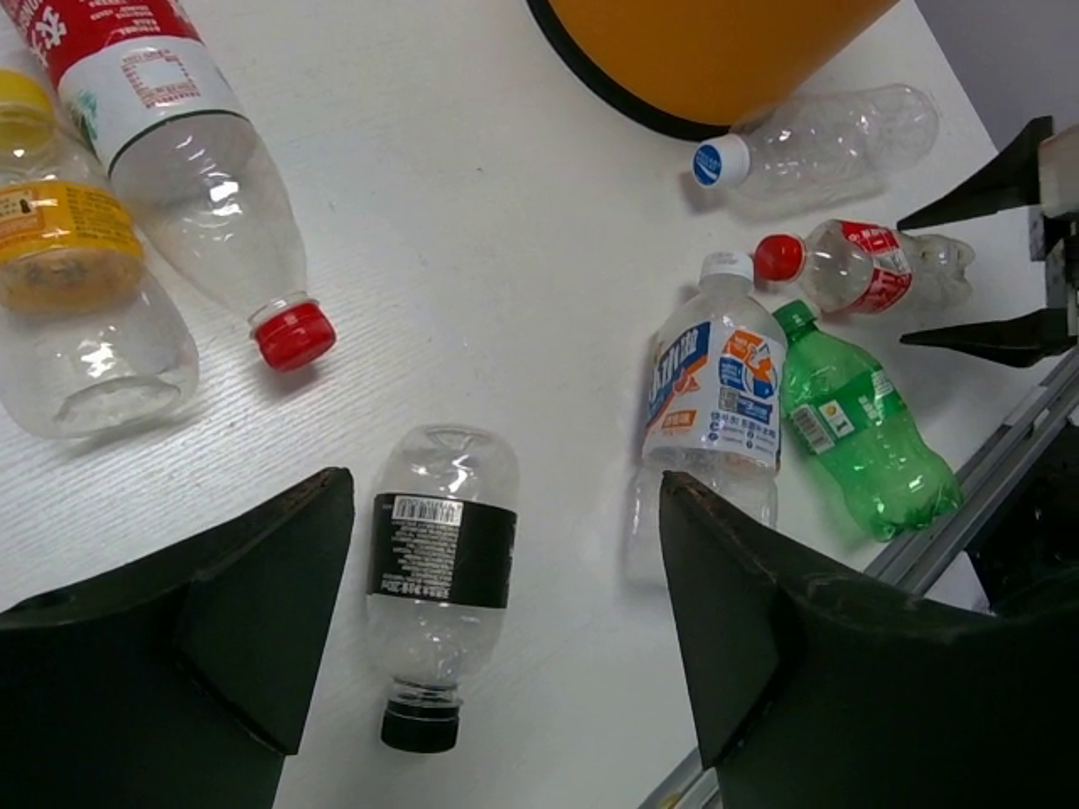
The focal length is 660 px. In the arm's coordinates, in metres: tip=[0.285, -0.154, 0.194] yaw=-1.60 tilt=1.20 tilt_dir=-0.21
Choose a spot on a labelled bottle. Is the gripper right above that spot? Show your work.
Labelled bottle: pixel (444, 530)
Going straight down, the gripper lands at: (366, 535)
Error right in the picture ≈ 0.027 m
Error up in the picture ≈ 0.001 m
Picture right, in the arm's axes = (cos(yaw), sin(yaw)) = (cos(-1.60), sin(-1.60)) = (-0.029, -1.000)
Picture up, in the arm's axes = (-sin(yaw), cos(yaw)) = (1.000, -0.029)
Move = error right · picture right + error up · picture up = 0.027 · (-0.029, -1.000) + 0.001 · (1.000, -0.029) = (0.000, -0.027) m
New position = tip + move = (0.285, -0.154) + (0.000, -0.027) = (0.285, -0.181) m
Length of the move = √(0.000² + (-0.027)²) = 0.027 m
Lined up (within 0.02 m)? 0.027 ≥ 0.02, so no
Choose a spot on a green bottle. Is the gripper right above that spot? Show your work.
Green bottle: pixel (845, 408)
Going straight down, the gripper lands at: (366, 535)
Error right in the picture ≈ 0.281 m
Error up in the picture ≈ 0.085 m
Picture right, in the arm's axes = (cos(yaw), sin(yaw)) = (cos(-1.60), sin(-1.60)) = (-0.029, -1.000)
Picture up, in the arm's axes = (-sin(yaw), cos(yaw)) = (1.000, -0.029)
Move = error right · picture right + error up · picture up = 0.281 · (-0.029, -1.000) + 0.085 · (1.000, -0.029) = (0.077, -0.283) m
New position = tip + move = (0.285, -0.154) + (0.077, -0.283) = (0.362, -0.437) m
Length of the move = √(0.077² + (-0.283)²) = 0.293 m
Lined up (within 0.02 m)? 0.293 ≥ 0.02, so no
